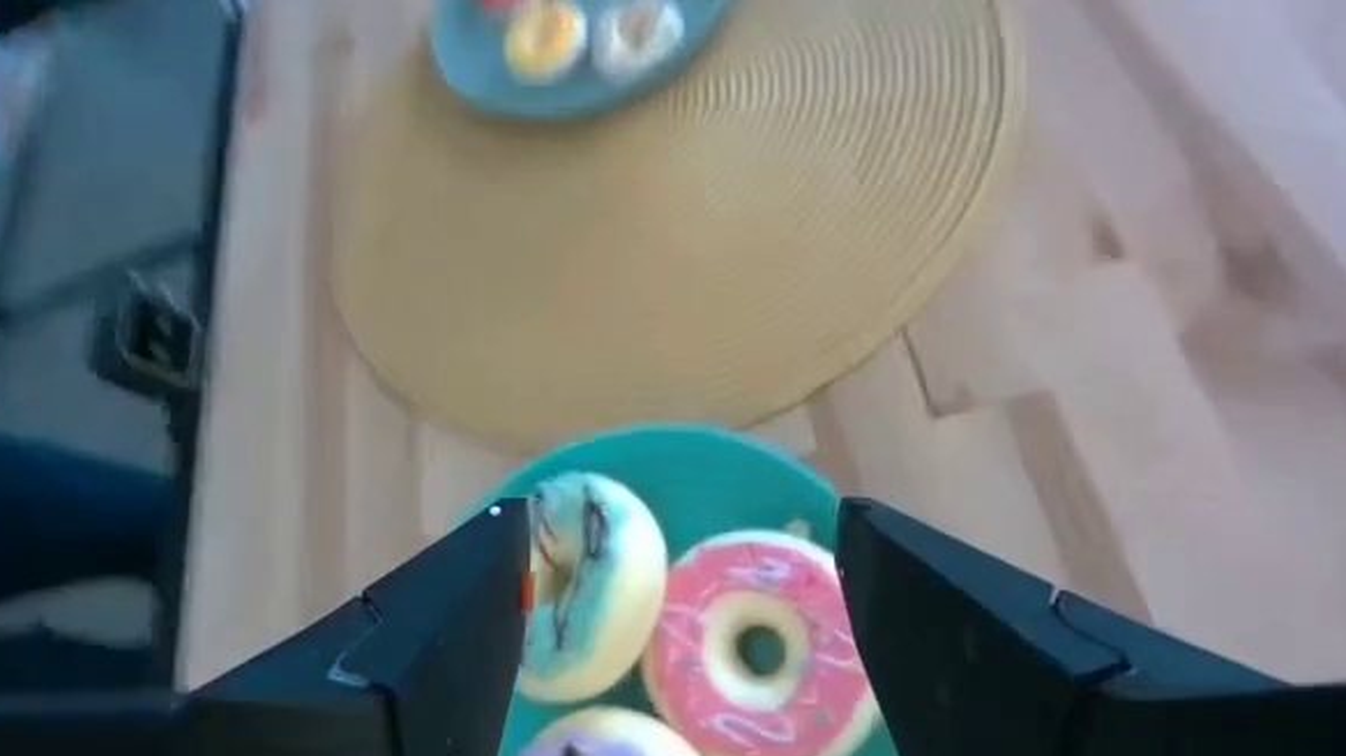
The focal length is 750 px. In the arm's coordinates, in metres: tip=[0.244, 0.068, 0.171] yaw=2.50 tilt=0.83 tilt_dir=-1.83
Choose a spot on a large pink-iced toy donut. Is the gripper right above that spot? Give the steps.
Large pink-iced toy donut: at (777, 722)
Spot straight below the gripper: (854, 648)
Error right in the image ≈ -0.022 m
Error up in the image ≈ -0.024 m
Image right, in the arm's axes = (cos(yaw), sin(yaw)) = (cos(2.50), sin(2.50)) = (-0.801, 0.598)
Image up, in the arm's axes = (-sin(yaw), cos(yaw)) = (-0.598, -0.801)
Move = error right * image right + error up * image up = -0.022 * (-0.801, 0.598) + (-0.024) * (-0.598, -0.801) = (0.032, 0.006) m
New position = tip + move = (0.244, 0.068) + (0.032, 0.006) = (0.276, 0.074) m
Distance to move = sqrt(0.032^2 + 0.006^2) = 0.033 m
Lined up (within 0.02 m)? 0.033 >= 0.02, so no
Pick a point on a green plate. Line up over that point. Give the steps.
Green plate: at (715, 482)
Spot straight below the gripper: (854, 648)
Error right in the image ≈ -0.044 m
Error up in the image ≈ 0.063 m
Image right, in the arm's axes = (cos(yaw), sin(yaw)) = (cos(2.50), sin(2.50)) = (-0.801, 0.598)
Image up, in the arm's axes = (-sin(yaw), cos(yaw)) = (-0.598, -0.801)
Move = error right * image right + error up * image up = -0.044 * (-0.801, 0.598) + 0.063 * (-0.598, -0.801) = (-0.002, -0.077) m
New position = tip + move = (0.244, 0.068) + (-0.002, -0.077) = (0.242, -0.009) m
Distance to move = sqrt((-0.002)^2 + (-0.077)^2) = 0.077 m
Lined up already (within 0.02 m)? 0.077 >= 0.02, so no
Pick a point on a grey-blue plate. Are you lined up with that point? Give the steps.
Grey-blue plate: at (568, 104)
Spot straight below the gripper: (854, 648)
Error right in the image ≈ -0.109 m
Error up in the image ≈ 0.269 m
Image right, in the arm's axes = (cos(yaw), sin(yaw)) = (cos(2.50), sin(2.50)) = (-0.801, 0.598)
Image up, in the arm's axes = (-sin(yaw), cos(yaw)) = (-0.598, -0.801)
Move = error right * image right + error up * image up = -0.109 * (-0.801, 0.598) + 0.269 * (-0.598, -0.801) = (-0.074, -0.281) m
New position = tip + move = (0.244, 0.068) + (-0.074, -0.281) = (0.170, -0.213) m
Distance to move = sqrt((-0.074)^2 + (-0.281)^2) = 0.291 m
Lined up (within 0.02 m)? 0.291 >= 0.02, so no
